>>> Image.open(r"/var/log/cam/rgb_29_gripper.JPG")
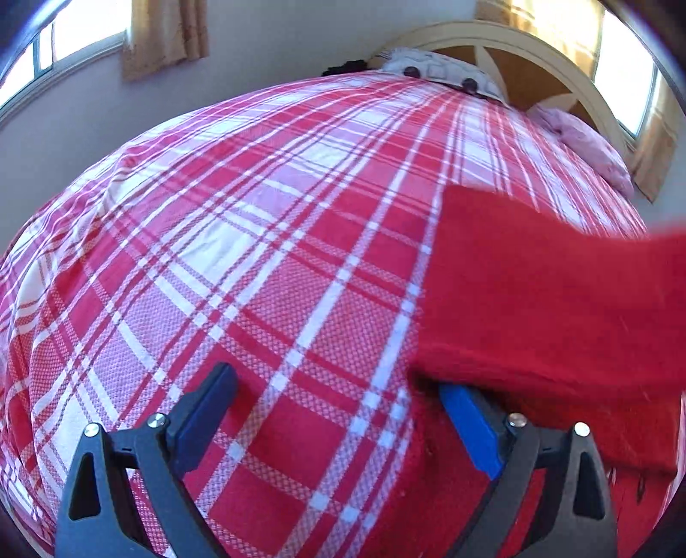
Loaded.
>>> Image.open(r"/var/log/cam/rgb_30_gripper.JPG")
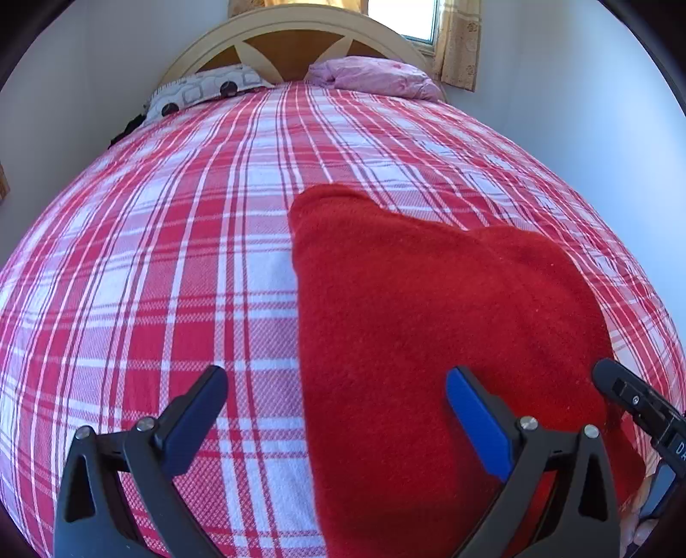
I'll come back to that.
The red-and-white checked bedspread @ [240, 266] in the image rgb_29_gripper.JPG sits 0.164 metres from the camera.
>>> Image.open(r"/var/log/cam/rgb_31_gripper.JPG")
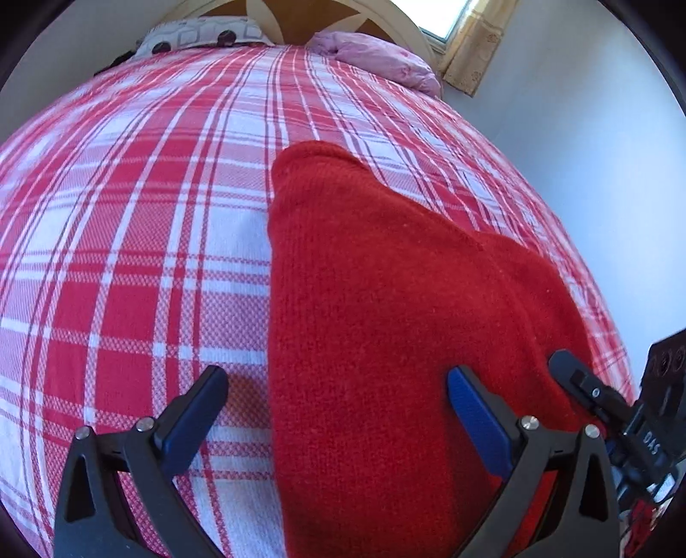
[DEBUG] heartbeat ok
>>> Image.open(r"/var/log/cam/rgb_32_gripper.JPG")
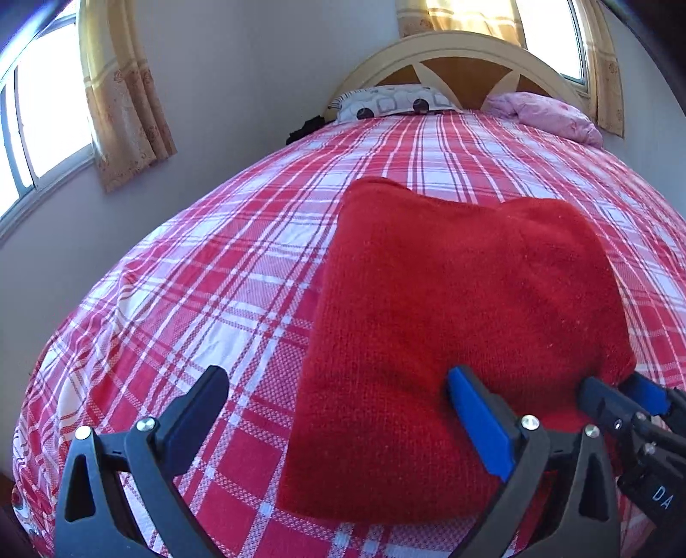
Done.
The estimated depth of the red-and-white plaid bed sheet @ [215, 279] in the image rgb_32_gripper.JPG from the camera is 0.254 metres.
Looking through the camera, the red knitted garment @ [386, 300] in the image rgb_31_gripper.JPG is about 0.108 metres away.
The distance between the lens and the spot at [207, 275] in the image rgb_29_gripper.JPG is 0.159 metres.
